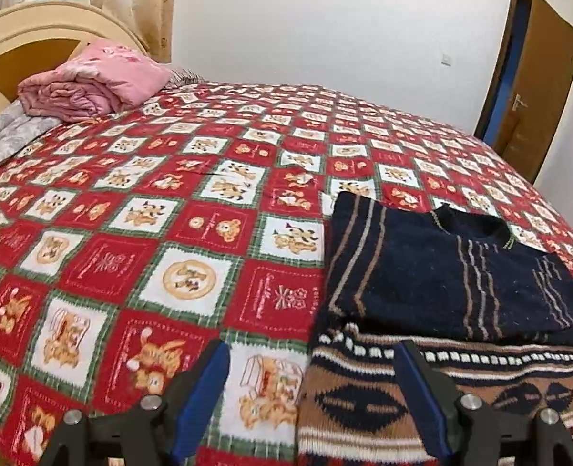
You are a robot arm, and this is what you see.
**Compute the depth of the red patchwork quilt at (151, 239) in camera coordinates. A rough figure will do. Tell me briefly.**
Estimated at 30 centimetres.

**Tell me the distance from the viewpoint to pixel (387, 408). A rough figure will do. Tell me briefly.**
Roughly 17 centimetres.

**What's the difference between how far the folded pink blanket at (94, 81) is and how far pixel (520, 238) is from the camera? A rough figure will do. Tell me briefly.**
27 centimetres, approximately.

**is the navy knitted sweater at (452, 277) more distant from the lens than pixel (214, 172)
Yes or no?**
No

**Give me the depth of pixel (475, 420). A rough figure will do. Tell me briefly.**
5 centimetres.

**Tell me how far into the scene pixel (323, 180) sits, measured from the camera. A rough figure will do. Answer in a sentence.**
It's about 48 centimetres away.

